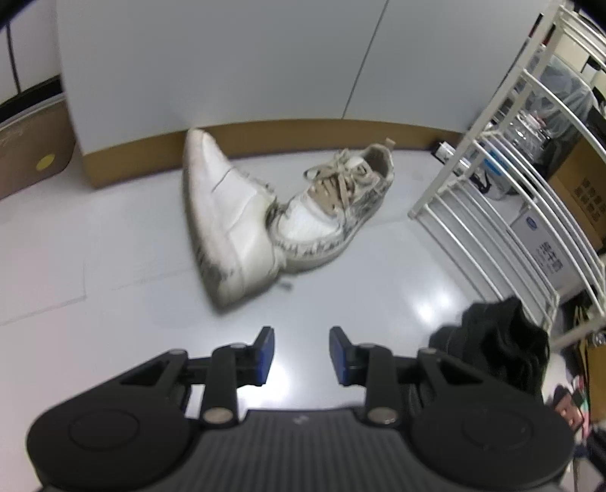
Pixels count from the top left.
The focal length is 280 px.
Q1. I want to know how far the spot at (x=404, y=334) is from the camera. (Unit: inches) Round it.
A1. It's roughly 16 in from the lens.

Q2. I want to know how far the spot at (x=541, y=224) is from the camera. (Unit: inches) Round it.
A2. It's roughly 21 in from the lens.

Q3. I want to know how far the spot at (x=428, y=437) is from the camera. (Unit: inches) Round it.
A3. It's roughly 2 in from the lens.

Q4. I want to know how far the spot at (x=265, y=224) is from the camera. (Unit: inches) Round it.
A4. It's roughly 13 in from the lens.

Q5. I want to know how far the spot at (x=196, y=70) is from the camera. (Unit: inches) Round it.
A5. It's roughly 12 in from the lens.

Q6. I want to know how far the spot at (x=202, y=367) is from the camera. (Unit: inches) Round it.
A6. It's roughly 4 in from the lens.

